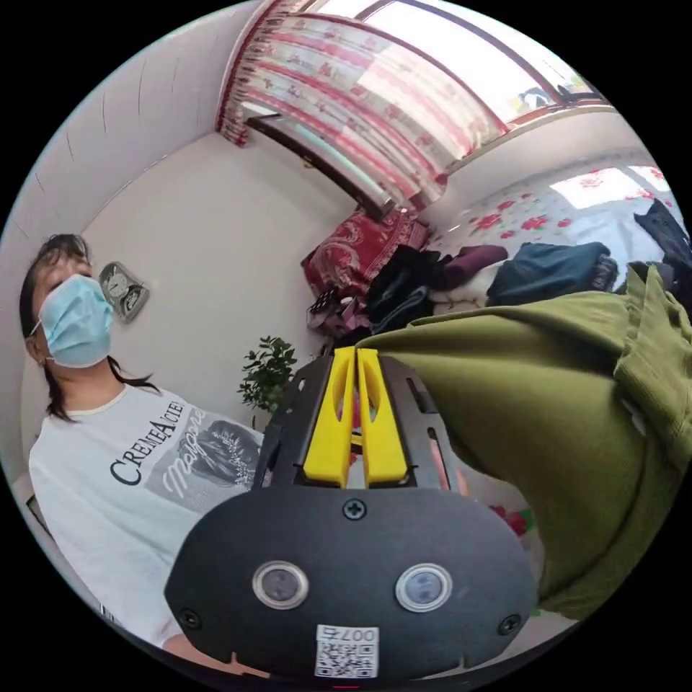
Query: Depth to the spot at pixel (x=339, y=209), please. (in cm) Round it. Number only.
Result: 162
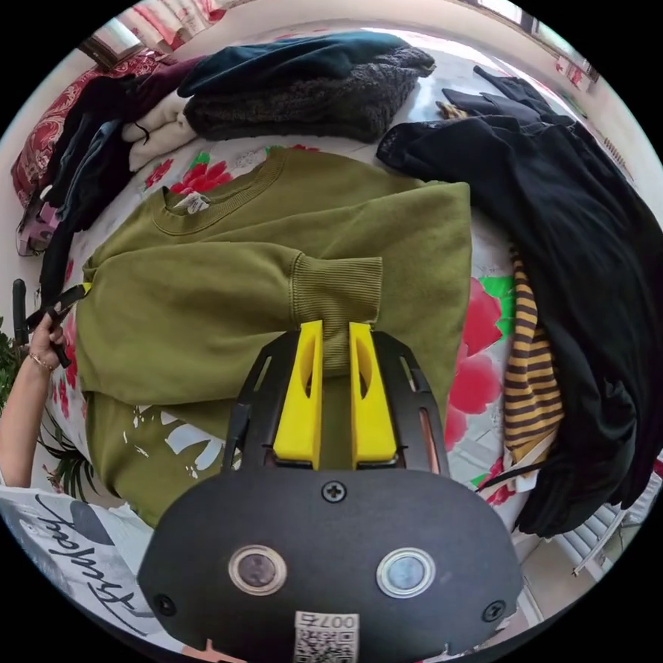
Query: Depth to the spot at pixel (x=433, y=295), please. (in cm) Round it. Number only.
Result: 14
